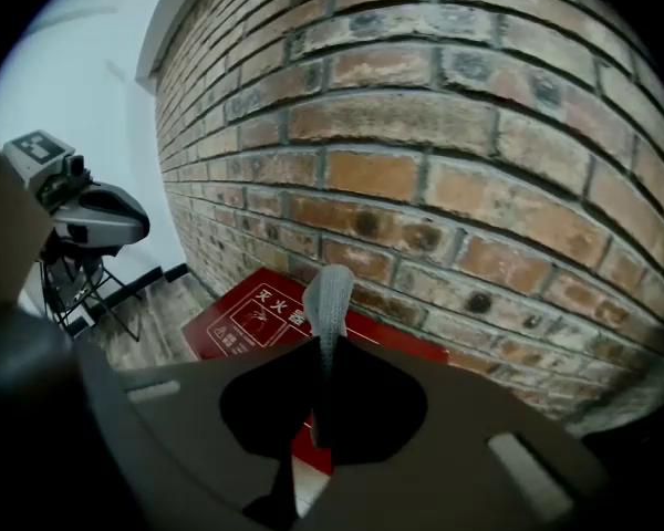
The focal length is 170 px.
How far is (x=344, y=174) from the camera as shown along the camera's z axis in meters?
0.18

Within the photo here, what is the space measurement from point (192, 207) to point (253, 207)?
46.3cm

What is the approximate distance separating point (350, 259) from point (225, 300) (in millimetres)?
224

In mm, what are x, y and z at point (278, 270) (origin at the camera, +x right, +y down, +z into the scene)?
(-117, 11, 356)

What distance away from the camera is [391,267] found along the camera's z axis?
0.21 metres

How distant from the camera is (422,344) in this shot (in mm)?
203

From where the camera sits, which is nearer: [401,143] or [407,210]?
[401,143]

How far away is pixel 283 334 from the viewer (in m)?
0.22

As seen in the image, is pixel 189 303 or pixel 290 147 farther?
pixel 189 303

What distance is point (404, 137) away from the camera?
13.0 centimetres

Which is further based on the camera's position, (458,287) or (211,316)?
(211,316)

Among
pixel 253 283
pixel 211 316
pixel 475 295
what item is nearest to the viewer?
pixel 475 295

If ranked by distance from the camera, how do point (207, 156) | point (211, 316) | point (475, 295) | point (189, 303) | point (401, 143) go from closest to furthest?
point (401, 143) < point (475, 295) < point (211, 316) < point (207, 156) < point (189, 303)

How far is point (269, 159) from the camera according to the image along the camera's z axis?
8.95 inches

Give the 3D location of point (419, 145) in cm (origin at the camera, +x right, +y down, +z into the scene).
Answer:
(8.5, -11.4, 12.7)

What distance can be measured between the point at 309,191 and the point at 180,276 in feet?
4.75

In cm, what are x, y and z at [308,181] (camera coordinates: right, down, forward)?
(-3.3, -11.4, 21.2)

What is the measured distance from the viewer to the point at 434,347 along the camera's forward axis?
0.647 ft

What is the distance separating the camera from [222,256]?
1.706 feet

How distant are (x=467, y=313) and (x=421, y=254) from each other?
105mm

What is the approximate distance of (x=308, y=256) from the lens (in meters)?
0.28

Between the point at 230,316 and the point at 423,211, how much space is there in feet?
0.98

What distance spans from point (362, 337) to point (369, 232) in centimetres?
13.8
